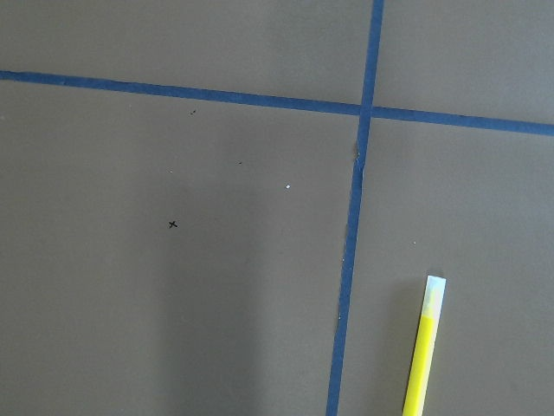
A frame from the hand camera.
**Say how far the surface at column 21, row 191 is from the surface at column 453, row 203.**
~40.4 cm

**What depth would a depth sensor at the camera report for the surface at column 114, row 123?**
~37.8 cm

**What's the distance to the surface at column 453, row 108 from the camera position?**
~36.6 cm

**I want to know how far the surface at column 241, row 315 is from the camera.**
~37.0 cm

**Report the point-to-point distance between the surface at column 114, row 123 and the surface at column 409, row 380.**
~36.1 cm

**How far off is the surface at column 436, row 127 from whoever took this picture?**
~36.6 cm

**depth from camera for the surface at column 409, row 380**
~36.3 cm

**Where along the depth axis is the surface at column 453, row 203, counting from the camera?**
~36.5 cm

